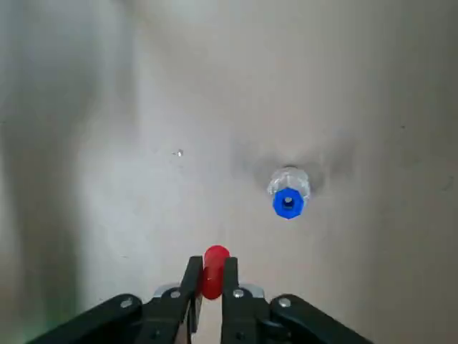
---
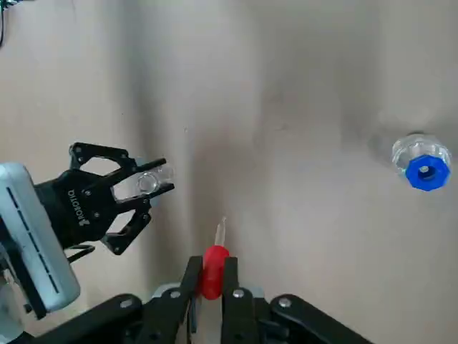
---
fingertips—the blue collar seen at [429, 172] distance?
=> Around 10.0 inches
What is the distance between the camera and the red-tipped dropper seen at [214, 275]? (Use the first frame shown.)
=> Around 5.5 inches
